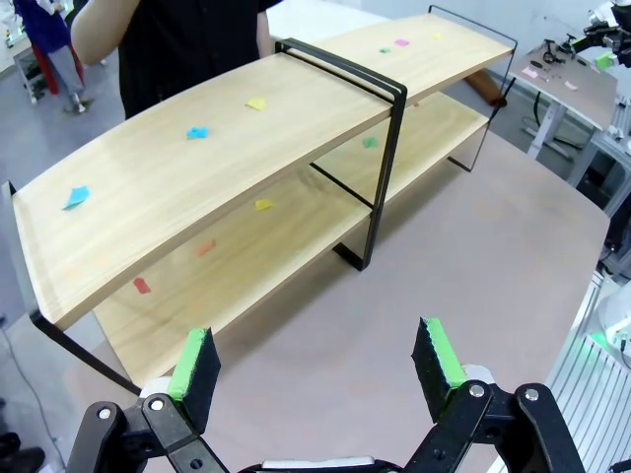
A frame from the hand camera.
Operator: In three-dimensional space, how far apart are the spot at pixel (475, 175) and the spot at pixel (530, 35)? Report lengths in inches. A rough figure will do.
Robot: 107 in
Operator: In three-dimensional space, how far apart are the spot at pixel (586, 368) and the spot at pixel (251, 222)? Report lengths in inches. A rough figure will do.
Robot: 32 in
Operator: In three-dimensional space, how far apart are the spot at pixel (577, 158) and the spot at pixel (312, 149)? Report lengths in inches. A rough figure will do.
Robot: 117 in
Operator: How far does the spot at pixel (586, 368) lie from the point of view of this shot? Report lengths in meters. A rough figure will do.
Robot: It's 0.65 m away.
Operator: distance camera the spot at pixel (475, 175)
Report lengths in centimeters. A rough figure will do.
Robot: Around 81 cm.
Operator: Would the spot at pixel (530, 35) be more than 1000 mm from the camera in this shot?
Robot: yes
